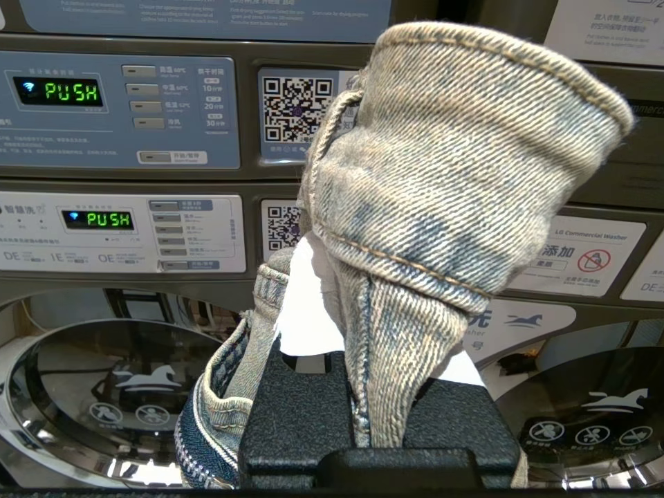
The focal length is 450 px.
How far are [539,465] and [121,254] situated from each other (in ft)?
2.53

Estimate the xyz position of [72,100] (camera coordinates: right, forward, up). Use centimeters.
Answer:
(-22.3, 37.4, 12.8)

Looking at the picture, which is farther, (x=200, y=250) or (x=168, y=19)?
(x=200, y=250)

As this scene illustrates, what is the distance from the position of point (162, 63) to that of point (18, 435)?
0.69 meters

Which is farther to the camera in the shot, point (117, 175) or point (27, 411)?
point (27, 411)

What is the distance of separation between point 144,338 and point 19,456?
412 millimetres

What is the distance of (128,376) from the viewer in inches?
25.65

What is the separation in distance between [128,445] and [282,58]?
70.2cm

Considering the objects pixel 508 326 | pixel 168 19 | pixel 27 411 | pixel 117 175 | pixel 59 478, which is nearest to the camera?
pixel 168 19

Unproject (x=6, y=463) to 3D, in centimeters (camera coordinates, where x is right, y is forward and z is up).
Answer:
(-60.4, 79.7, -39.8)

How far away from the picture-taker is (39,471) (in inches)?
31.23

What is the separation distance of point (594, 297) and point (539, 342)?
91mm

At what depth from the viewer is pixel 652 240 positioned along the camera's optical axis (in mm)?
475

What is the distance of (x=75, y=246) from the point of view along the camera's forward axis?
472 mm

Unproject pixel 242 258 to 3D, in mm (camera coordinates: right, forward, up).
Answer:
(-102, 504, -10)

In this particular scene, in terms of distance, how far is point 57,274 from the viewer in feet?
1.63

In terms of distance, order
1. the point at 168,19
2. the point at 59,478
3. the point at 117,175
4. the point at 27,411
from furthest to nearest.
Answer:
1. the point at 59,478
2. the point at 27,411
3. the point at 117,175
4. the point at 168,19

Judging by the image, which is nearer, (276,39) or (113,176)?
(276,39)

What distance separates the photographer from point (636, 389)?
0.67 metres

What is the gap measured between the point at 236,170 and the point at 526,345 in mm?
429

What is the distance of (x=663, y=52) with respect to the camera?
0.36m

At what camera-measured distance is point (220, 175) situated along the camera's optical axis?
0.43 metres

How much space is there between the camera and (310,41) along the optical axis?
368mm
